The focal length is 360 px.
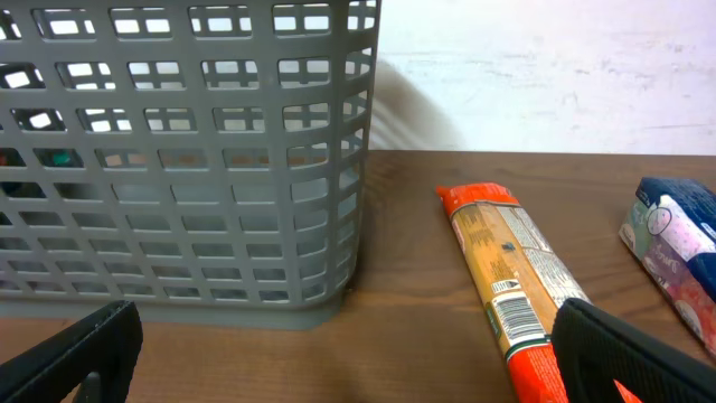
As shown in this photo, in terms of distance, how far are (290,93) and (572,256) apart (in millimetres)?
346

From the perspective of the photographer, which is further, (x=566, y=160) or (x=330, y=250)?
(x=566, y=160)

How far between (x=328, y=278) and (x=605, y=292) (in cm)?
26.1

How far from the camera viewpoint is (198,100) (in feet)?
0.595

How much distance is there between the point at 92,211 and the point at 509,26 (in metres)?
0.544

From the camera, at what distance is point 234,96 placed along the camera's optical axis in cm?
18.0

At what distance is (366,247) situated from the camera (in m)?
0.400

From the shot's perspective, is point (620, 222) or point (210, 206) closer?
point (210, 206)

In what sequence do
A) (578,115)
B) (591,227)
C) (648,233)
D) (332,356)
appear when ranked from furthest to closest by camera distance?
(578,115) → (591,227) → (648,233) → (332,356)

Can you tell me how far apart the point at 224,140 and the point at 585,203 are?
0.462m

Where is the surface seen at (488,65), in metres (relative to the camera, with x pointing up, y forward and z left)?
(0.203, 0.545, -0.201)

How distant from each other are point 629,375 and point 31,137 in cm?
26.6

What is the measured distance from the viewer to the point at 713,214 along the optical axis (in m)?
0.311

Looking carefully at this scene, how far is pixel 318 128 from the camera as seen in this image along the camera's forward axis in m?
0.197

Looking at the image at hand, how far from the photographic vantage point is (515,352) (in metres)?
0.254

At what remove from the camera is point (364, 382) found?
26.4 centimetres

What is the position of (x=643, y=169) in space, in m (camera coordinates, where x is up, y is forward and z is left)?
(0.046, 0.547, -0.440)

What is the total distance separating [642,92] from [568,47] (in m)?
0.141

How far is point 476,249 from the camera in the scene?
0.351 m

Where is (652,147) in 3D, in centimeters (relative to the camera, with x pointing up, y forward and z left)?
(8.6, 58.6, -48.6)

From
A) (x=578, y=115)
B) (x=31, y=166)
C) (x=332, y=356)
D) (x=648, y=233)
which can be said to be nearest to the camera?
(x=31, y=166)

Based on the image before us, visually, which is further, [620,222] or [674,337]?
[620,222]

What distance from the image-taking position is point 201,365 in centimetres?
27.8
